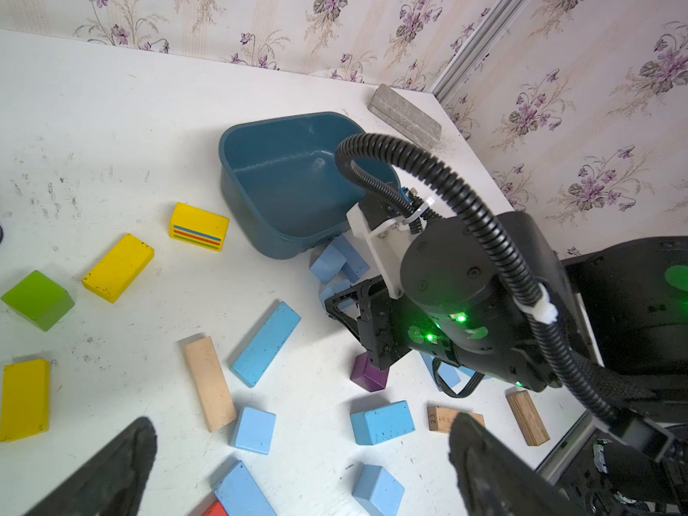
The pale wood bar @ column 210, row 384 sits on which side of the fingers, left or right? left
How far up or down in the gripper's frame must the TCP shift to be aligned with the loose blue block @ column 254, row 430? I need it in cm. down 15 cm
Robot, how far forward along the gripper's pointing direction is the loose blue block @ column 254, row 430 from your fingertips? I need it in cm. about 10 cm
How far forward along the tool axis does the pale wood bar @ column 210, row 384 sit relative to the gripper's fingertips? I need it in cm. about 13 cm
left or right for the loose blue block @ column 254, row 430 left
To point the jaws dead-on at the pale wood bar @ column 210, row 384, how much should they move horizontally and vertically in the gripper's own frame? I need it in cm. left 9 cm, down 13 cm
